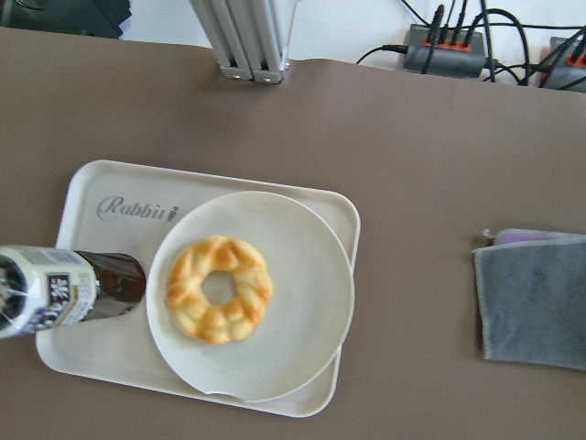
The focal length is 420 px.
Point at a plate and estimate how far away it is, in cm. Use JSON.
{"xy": [299, 335], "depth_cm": 41.6}
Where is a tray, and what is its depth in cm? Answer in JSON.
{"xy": [121, 203], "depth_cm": 45.2}
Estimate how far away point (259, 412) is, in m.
0.42
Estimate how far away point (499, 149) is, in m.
0.43
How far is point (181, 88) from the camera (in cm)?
46.2
